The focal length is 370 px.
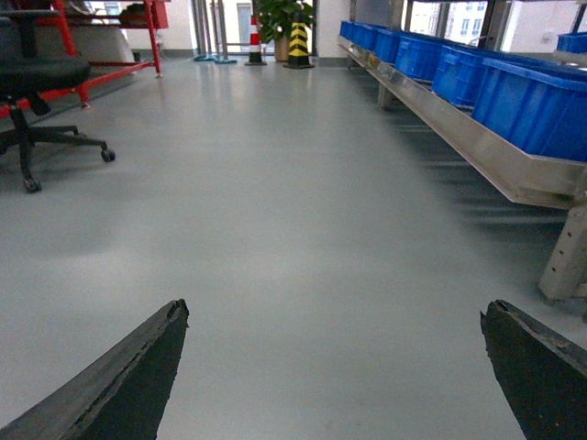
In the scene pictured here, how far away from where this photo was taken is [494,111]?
951 mm

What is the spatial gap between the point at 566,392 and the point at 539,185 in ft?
2.839

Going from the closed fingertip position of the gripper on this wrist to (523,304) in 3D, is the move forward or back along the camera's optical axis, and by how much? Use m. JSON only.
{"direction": "forward", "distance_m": 0.820}

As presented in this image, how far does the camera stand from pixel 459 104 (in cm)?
120.0

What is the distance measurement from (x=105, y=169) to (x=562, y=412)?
6.123 feet

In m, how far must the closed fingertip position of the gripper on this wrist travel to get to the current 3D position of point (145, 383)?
0.049

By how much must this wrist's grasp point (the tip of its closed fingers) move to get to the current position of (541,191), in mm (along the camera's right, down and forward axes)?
(521, -106, 703)

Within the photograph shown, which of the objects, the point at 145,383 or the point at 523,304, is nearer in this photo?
the point at 145,383

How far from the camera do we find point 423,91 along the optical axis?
1.367 meters

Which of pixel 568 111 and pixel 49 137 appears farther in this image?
pixel 49 137

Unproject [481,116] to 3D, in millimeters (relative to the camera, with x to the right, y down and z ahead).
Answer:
(500, -309, 1007)

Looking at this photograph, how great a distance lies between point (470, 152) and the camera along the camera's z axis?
3.304 feet

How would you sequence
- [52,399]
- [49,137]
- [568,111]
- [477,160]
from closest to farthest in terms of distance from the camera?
[52,399] → [568,111] → [477,160] → [49,137]

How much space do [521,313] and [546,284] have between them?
38.95 inches

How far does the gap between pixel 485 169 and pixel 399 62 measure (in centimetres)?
101.6

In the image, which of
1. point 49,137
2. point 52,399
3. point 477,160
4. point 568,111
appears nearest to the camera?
point 52,399

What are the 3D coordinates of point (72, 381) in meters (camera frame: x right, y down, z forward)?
(-0.045, 0.030, 0.072)

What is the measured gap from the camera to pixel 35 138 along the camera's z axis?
64.32 inches

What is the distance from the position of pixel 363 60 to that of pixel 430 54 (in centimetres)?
106.5

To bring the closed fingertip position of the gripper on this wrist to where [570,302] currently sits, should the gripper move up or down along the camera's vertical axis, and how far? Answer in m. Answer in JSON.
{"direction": "down", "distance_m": 0.163}

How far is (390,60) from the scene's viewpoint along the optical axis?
1944 millimetres

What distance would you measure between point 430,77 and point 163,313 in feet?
5.626

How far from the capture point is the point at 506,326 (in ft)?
0.288

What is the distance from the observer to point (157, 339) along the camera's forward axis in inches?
3.34

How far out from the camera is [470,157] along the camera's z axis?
1.011 meters

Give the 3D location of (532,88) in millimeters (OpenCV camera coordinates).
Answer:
(514, -312, 809)

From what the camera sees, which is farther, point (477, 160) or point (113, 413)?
point (477, 160)
